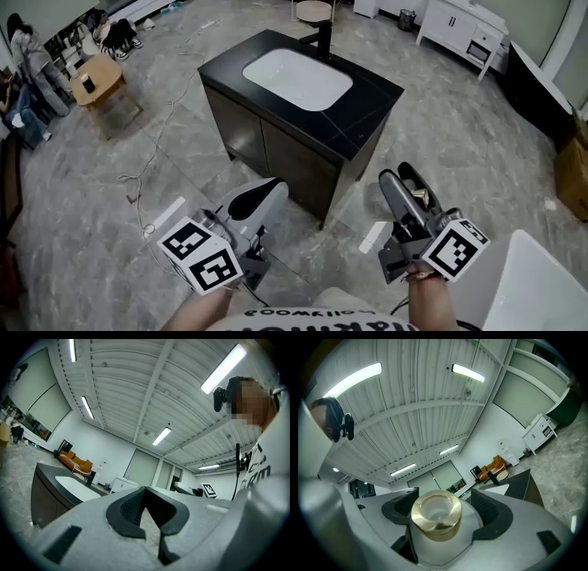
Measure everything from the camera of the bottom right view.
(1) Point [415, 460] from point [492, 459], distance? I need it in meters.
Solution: 4.193 meters
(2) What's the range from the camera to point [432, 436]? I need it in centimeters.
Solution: 272.2 centimeters
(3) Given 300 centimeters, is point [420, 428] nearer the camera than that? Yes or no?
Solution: yes
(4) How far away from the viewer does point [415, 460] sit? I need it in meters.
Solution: 3.331 meters
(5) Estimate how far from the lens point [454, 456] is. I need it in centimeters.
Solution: 553.0 centimeters
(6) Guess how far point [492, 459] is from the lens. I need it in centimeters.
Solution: 333.2 centimeters
